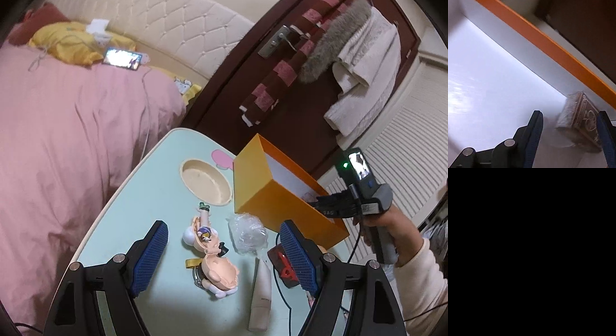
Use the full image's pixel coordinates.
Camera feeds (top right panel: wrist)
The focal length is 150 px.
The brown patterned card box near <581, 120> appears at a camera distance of 12.9 cm.
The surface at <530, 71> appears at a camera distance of 16.5 cm.
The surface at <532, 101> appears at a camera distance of 15.9 cm.
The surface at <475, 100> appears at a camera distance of 14.7 cm.
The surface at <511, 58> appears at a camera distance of 16.4 cm.
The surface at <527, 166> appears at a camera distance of 7.2 cm.
